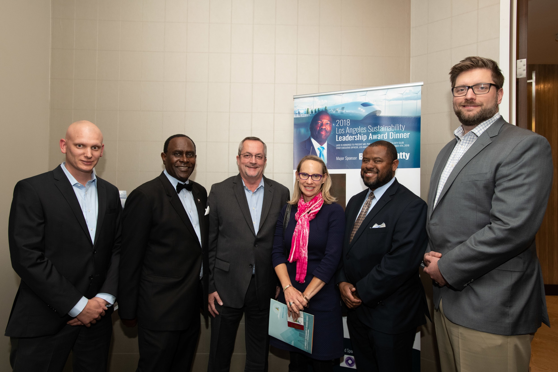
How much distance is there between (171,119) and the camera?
3545 millimetres

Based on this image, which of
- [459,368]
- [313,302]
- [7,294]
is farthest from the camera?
[7,294]

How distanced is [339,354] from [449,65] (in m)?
3.07

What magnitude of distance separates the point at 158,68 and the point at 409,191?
3036 mm

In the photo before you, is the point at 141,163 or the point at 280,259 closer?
the point at 280,259

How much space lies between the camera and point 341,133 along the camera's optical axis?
10.5 feet

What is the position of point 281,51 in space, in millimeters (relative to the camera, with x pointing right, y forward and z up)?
(25, 3596, 1588)

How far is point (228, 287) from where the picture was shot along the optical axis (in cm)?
251

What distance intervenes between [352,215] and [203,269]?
1.32 meters

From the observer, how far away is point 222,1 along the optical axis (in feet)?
11.7

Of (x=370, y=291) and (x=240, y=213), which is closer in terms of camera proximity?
(x=370, y=291)

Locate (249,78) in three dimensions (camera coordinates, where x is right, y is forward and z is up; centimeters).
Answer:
(-35, 358, 126)

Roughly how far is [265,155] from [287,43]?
5.50 ft

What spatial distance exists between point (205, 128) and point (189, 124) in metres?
0.18

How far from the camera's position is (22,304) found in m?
1.94

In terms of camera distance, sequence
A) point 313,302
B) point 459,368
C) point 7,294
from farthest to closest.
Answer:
point 7,294 → point 313,302 → point 459,368

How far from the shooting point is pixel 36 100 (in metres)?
3.25

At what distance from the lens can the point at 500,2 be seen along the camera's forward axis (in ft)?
9.32

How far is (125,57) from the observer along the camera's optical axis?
352cm

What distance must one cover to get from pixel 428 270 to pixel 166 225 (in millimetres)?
1860

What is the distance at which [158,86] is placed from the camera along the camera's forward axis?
3.54m

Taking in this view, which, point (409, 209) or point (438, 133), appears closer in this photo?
point (409, 209)

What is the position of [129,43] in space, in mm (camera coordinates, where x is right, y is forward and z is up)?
(-1731, 3525, 1644)
